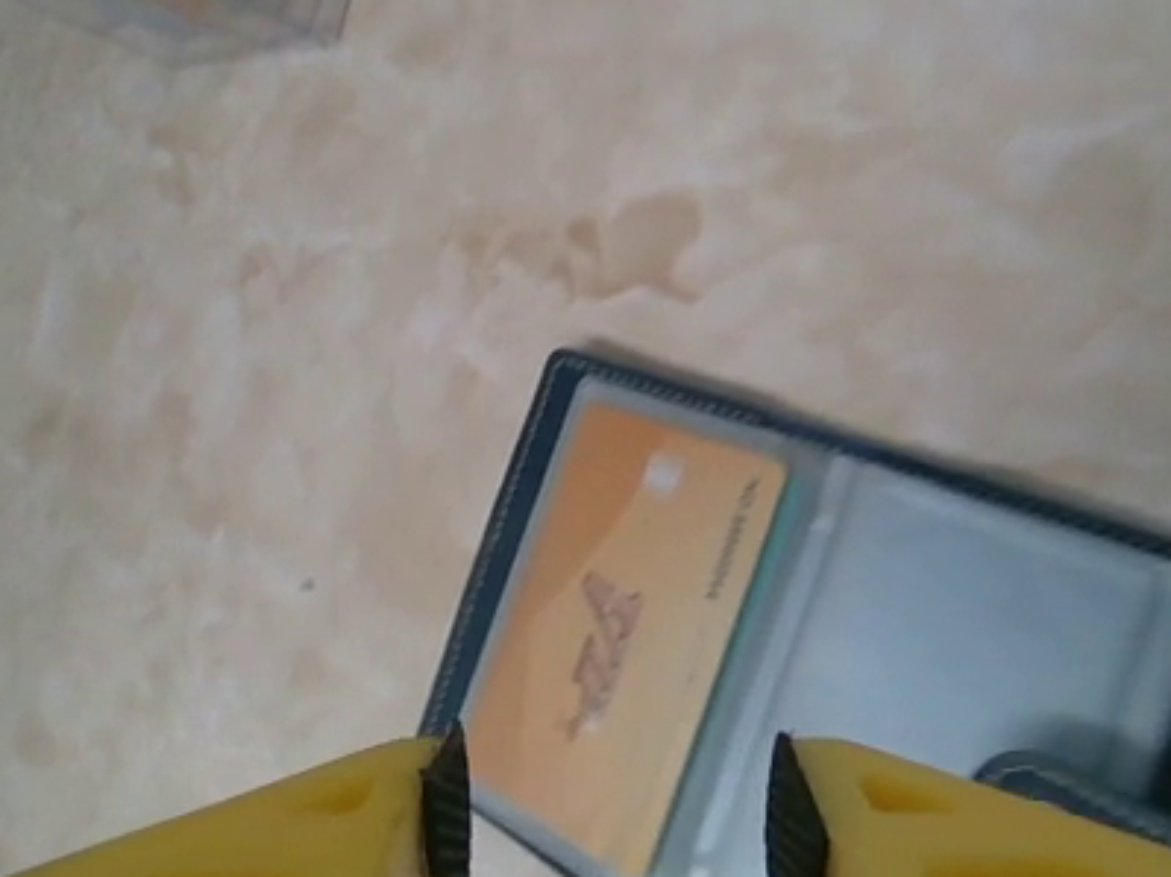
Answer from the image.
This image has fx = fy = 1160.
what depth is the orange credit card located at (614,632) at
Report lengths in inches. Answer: 9.4 in
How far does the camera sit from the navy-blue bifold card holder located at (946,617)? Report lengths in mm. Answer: 201 mm
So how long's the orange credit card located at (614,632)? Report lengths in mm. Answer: 86 mm
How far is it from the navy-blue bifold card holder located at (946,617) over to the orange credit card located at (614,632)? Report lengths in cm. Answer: 7.0 cm
